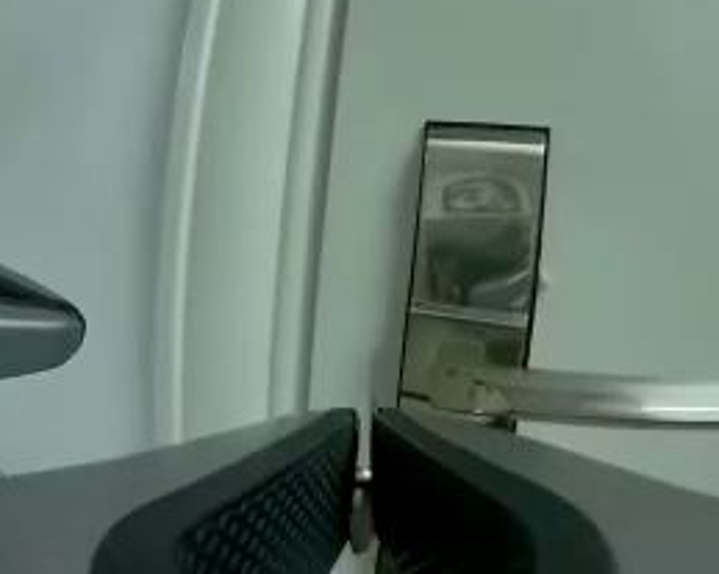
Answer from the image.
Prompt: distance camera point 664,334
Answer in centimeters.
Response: Around 19.4cm.

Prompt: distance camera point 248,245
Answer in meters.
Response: 0.266m from the camera.

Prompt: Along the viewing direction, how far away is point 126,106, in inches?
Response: 11.8in.

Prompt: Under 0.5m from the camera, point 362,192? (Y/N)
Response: Y

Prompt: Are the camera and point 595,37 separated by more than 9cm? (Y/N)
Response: Y

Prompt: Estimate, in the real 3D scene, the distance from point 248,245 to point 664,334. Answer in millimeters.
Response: They're about 249mm apart.

